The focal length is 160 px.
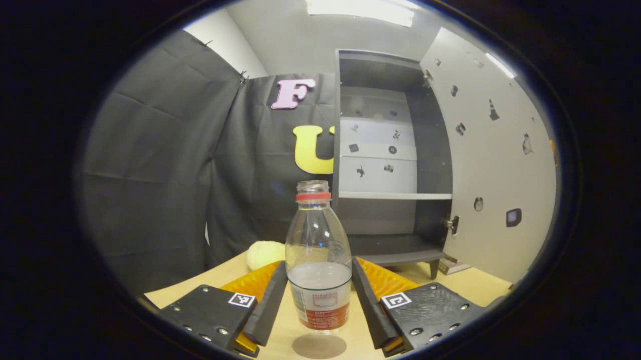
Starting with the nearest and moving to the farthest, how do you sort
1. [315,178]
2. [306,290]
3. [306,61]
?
[306,290] → [315,178] → [306,61]

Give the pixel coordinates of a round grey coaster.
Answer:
(319, 346)

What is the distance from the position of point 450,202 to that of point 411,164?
338 millimetres

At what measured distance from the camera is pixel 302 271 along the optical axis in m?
0.106

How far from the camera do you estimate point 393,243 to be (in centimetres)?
51.0

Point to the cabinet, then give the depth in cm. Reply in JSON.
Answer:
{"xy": [390, 149], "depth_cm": 68.1}

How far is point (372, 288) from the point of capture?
0.278 feet

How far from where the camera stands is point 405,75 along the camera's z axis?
50.2 centimetres

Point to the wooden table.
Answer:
[470,282]

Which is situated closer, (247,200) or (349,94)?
(349,94)

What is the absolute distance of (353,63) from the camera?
487 millimetres

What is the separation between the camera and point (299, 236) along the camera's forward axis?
0.118 metres

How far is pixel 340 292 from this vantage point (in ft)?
0.331

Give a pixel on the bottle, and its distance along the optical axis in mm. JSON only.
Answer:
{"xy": [318, 260], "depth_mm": 108}

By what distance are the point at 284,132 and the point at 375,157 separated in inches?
21.38

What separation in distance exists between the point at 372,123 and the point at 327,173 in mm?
373

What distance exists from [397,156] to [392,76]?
1.479 ft

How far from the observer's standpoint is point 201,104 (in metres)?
0.678

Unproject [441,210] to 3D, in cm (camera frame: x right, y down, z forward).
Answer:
(41.0, 10.9, 41.5)

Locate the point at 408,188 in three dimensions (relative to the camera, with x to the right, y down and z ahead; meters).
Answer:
(0.413, 0.038, 0.654)

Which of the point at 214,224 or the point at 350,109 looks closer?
the point at 350,109
